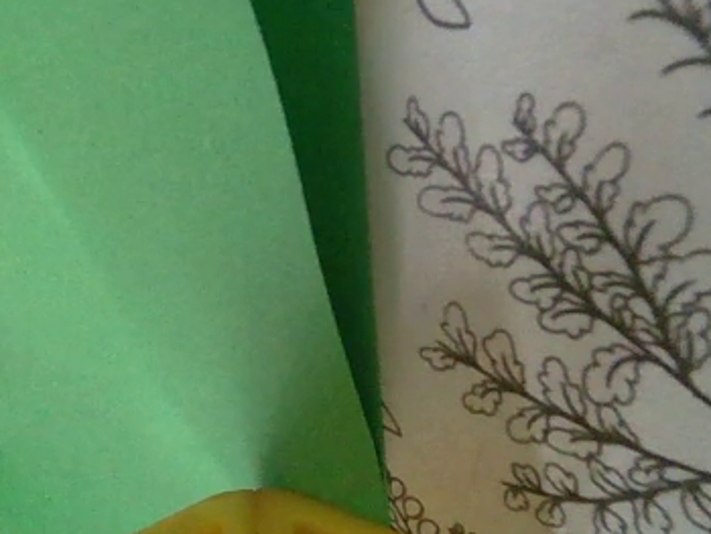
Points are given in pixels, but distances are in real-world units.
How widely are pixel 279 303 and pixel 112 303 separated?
31mm

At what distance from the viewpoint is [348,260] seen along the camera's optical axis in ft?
0.22

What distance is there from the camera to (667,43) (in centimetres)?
4.4

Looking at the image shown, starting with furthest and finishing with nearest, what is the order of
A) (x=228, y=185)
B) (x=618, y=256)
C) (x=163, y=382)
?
(x=163, y=382) > (x=228, y=185) > (x=618, y=256)

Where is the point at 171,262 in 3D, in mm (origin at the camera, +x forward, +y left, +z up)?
(84, 20, 0)

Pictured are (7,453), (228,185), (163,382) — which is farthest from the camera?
(7,453)

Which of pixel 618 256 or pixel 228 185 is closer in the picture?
pixel 618 256

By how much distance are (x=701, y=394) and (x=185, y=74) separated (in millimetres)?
48

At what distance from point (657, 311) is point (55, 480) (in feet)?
0.37

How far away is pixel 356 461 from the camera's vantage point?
3.08 inches

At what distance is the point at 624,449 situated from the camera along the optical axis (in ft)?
0.19

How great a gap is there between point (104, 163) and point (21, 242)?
3.1 cm

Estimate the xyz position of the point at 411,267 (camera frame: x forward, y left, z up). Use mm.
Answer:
(63, -4, 0)

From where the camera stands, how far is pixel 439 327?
0.211ft

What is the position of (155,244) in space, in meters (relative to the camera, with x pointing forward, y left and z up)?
(0.084, 0.022, 0.002)

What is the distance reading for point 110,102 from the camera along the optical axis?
0.257 feet

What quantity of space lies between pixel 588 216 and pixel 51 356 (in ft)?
0.29

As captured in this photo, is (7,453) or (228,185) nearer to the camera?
(228,185)

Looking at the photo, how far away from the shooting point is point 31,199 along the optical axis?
100 millimetres

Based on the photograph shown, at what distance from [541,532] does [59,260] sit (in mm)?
67

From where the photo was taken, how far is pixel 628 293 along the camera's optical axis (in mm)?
53

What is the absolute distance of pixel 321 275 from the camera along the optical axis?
2.74 inches

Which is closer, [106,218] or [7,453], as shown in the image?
[106,218]
